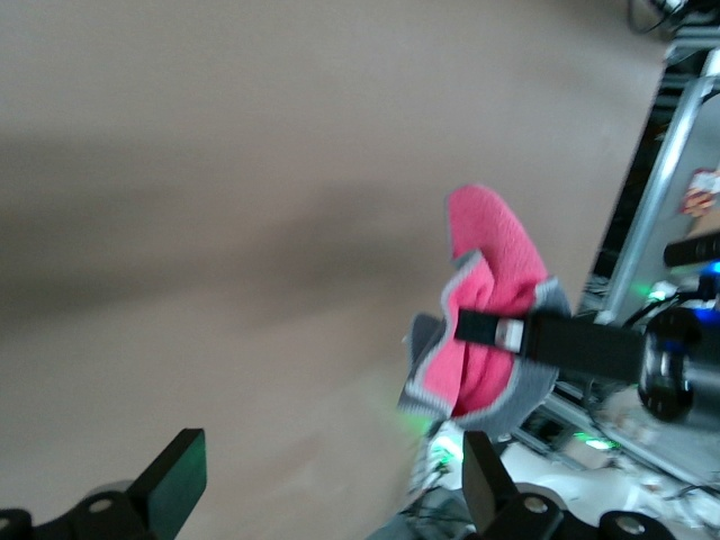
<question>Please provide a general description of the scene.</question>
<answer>A black robotic arm on the right holds up a pink cloth with grey edging in front of a plain, pale surface. The jaws of another gripper are visible along the bottom edge, while metal framing, cables and green lights appear on the right side.</answer>
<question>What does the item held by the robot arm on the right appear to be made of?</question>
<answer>Soft fabric.</answer>
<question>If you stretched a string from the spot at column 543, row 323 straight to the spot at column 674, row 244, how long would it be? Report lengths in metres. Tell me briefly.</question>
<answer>0.139 metres or so.</answer>
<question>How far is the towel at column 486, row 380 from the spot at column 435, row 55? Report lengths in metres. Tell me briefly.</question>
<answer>Roughly 0.427 metres.</answer>
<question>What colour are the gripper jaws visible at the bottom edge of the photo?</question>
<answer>The gripper jaws at the bottom edge are black.</answer>
